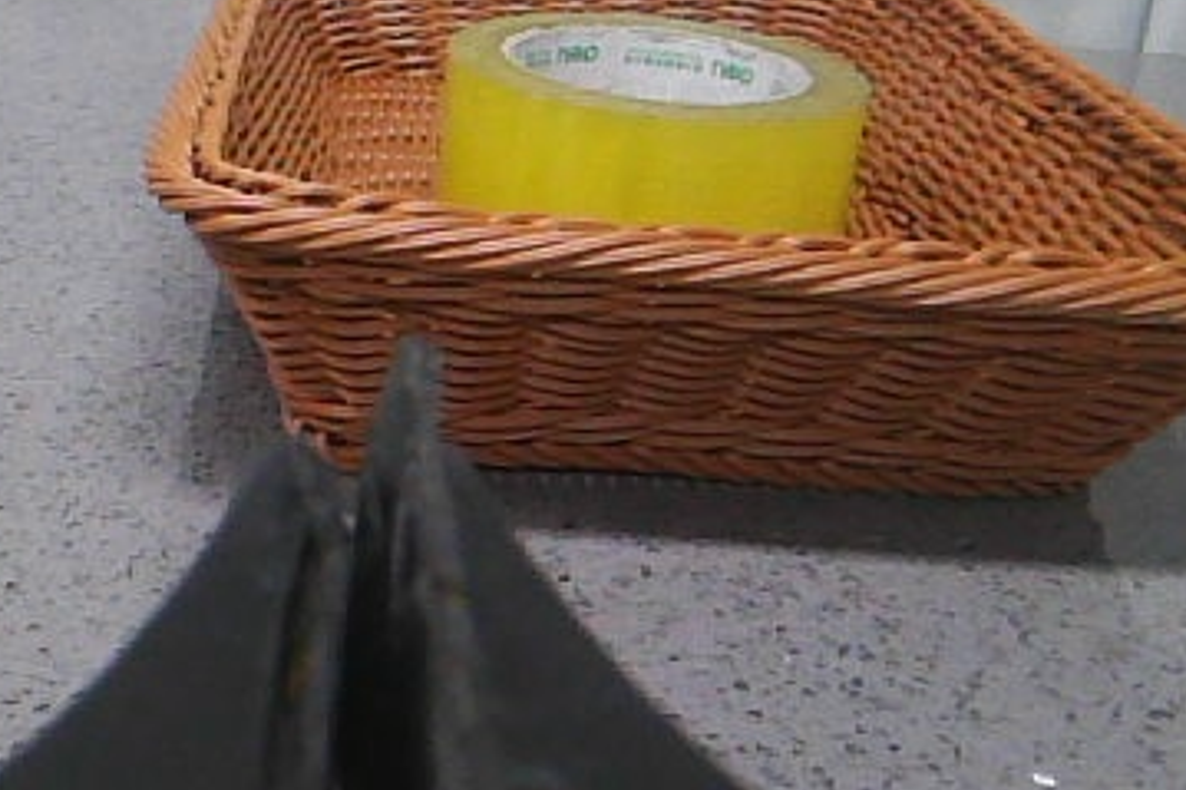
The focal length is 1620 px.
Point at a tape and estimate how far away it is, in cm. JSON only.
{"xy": [655, 120], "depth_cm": 38.2}
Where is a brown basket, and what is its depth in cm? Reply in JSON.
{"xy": [738, 345], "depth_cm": 31.2}
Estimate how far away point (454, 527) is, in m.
0.099
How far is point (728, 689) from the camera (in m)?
0.280
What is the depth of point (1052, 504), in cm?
35.1
